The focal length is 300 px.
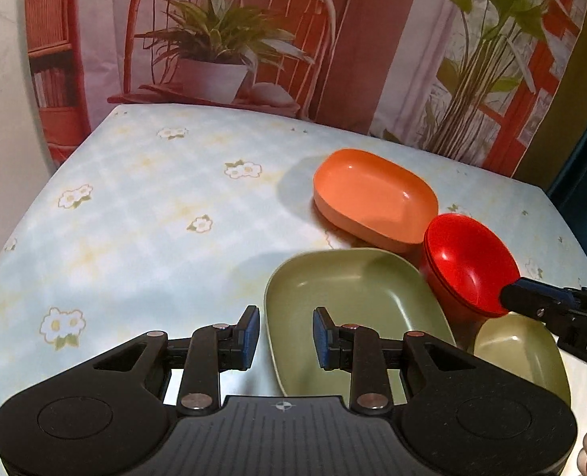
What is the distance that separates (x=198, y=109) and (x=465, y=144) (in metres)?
0.56

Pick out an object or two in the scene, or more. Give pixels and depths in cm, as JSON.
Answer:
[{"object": "light blue floral cloth", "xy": [130, 232], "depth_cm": 26.4}, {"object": "orange square plate", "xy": [374, 198], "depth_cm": 36.0}, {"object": "green square plate", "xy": [350, 308], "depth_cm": 25.1}, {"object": "red bowl", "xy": [470, 266], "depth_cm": 29.3}, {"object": "small yellow-green bowl", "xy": [522, 356], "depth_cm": 23.9}]

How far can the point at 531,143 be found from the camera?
52.4 cm

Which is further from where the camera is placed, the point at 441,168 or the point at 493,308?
the point at 441,168

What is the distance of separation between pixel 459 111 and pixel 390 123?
0.525 ft

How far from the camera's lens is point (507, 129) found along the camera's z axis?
0.52m

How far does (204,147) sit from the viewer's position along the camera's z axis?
1.251 ft

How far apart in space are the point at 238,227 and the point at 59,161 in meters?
0.77

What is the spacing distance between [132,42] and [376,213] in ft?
1.90

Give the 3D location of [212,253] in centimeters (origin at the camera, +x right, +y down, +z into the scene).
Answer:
(-7.4, 1.4, 26.8)

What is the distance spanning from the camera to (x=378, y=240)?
0.29m

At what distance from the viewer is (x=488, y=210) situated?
1.391 feet

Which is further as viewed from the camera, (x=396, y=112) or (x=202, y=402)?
(x=396, y=112)

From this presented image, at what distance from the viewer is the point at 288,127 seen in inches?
18.26

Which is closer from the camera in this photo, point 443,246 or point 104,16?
point 443,246

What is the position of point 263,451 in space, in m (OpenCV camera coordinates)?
(-0.005, 0.039, 0.045)

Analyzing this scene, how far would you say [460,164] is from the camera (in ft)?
1.73

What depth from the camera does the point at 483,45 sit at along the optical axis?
1.315 feet
